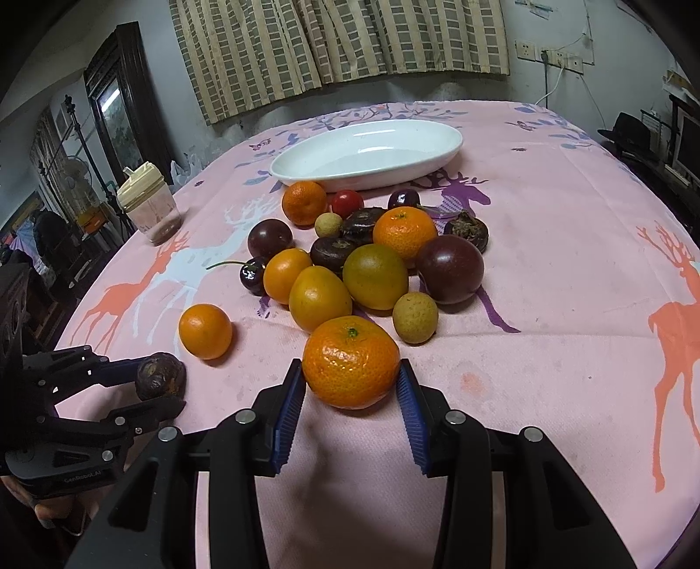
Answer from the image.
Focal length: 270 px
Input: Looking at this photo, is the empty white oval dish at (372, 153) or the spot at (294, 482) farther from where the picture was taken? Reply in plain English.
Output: Of the empty white oval dish at (372, 153) and the spot at (294, 482), the one farther from the camera is the empty white oval dish at (372, 153).
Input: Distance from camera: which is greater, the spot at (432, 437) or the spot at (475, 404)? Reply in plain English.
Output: Of the spot at (432, 437) and the spot at (475, 404), the more distant from the viewpoint is the spot at (475, 404).
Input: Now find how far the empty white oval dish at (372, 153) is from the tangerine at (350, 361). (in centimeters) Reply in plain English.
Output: The tangerine at (350, 361) and the empty white oval dish at (372, 153) are 33.8 cm apart.
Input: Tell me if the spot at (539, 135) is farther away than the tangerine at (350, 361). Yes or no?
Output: Yes
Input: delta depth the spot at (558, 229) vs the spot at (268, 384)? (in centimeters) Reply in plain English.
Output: The additional distance from the camera to the spot at (558, 229), beyond the spot at (268, 384), is 3.1 cm.
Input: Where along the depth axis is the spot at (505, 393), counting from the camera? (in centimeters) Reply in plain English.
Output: The distance between the lens and the spot at (505, 393) is 11.1 cm.
